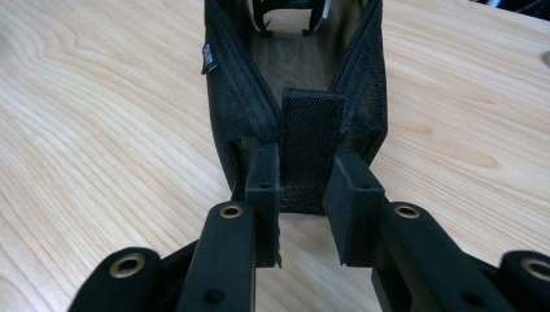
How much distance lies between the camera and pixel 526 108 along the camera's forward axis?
20.9cm

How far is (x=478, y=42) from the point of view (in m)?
0.271

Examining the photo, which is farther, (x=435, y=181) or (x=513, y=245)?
(x=435, y=181)

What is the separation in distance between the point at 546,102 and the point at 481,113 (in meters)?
0.058

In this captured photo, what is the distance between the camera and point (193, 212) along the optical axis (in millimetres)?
150

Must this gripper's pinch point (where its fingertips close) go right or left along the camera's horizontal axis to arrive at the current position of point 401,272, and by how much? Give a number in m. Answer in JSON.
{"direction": "right", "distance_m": 0.018}

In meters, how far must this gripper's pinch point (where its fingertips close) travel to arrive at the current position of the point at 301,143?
0.022

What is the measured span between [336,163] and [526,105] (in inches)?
8.33

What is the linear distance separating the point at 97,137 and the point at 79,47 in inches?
4.98

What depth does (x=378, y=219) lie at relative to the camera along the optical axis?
2.92 inches

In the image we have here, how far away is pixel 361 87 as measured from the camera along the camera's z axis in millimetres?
104

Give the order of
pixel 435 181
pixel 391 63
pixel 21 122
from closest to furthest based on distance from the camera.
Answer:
pixel 435 181
pixel 21 122
pixel 391 63

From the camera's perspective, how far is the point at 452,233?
144 mm

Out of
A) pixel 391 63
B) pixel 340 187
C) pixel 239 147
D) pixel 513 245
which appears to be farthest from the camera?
pixel 391 63

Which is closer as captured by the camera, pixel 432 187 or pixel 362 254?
pixel 362 254

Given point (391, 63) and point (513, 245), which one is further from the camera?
point (391, 63)

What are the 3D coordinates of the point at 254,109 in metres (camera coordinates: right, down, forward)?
(-0.007, -0.016, 0.098)

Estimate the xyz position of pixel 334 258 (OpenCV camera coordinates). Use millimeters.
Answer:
(29, 49, 136)

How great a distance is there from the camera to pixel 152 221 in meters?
0.146

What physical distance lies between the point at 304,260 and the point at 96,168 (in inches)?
5.19

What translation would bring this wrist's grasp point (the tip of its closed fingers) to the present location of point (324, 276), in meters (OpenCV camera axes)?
(0.014, 0.049, 0.018)

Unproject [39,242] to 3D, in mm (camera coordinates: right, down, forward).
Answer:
(-116, 43, 138)

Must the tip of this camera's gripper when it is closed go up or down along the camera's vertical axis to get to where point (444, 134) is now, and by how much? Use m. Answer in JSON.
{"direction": "up", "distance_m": 0.021}

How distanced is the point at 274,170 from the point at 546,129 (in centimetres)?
22.1

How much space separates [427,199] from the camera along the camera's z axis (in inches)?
6.19

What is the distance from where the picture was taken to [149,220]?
0.481 ft

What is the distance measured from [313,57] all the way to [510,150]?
0.154 m
